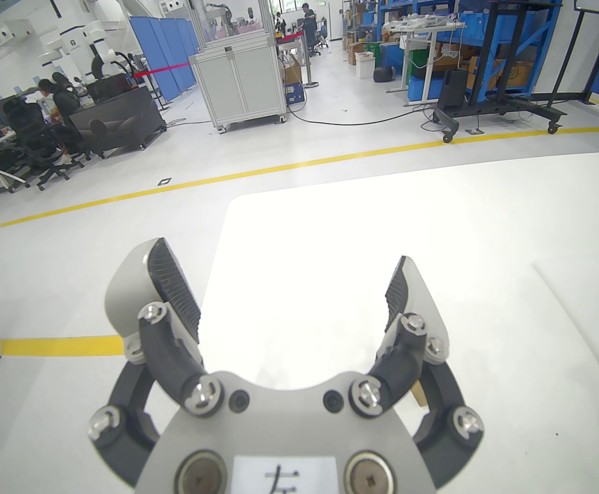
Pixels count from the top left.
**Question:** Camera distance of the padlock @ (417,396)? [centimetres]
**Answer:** 19.9cm

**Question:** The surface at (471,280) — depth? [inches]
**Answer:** 10.5in

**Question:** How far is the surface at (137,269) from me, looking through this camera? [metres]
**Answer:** 0.093m

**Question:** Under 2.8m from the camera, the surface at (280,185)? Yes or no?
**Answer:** Yes

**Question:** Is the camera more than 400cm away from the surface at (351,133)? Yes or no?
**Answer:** No

